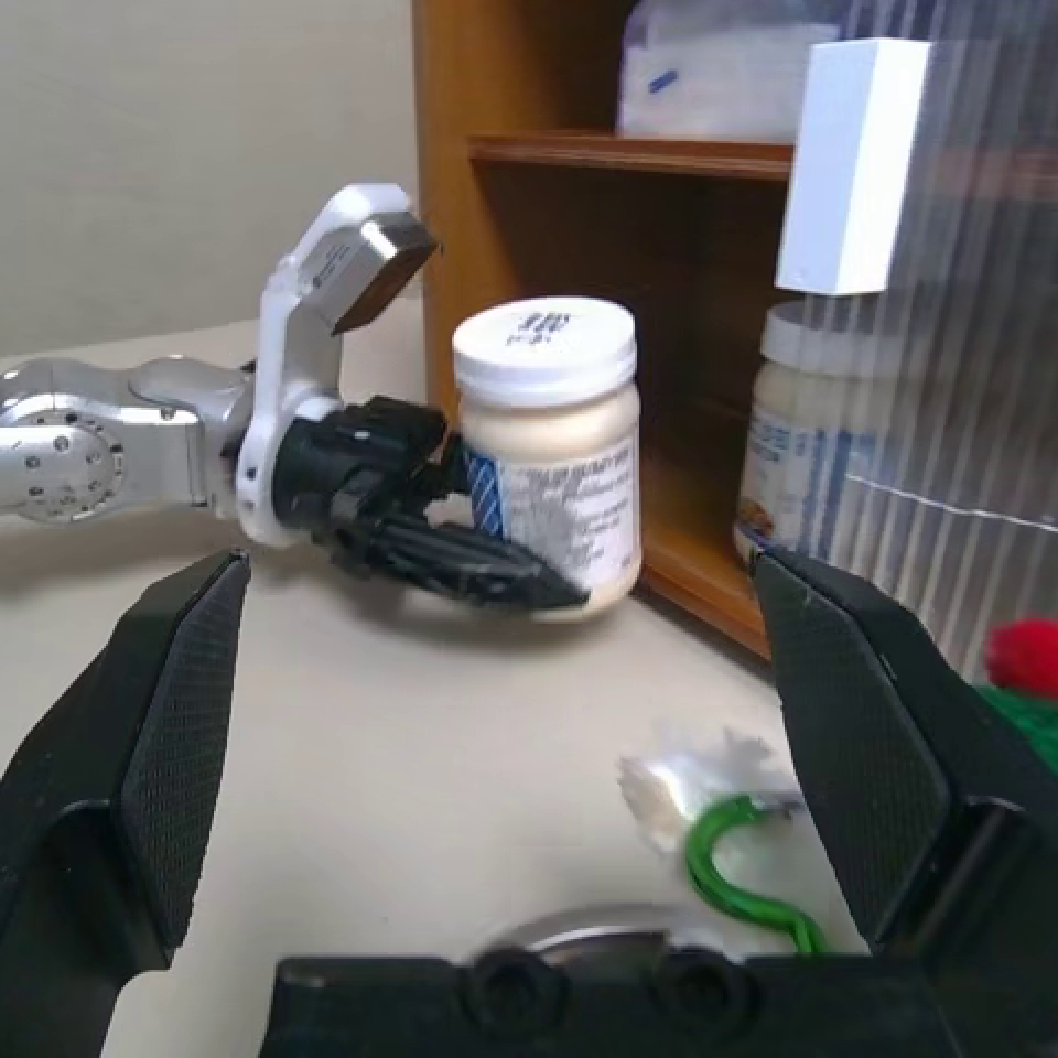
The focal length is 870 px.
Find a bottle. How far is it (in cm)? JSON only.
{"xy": [545, 364], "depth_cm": 25.4}
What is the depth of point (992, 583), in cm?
22.1
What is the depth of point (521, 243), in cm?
40.4
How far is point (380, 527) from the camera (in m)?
0.296
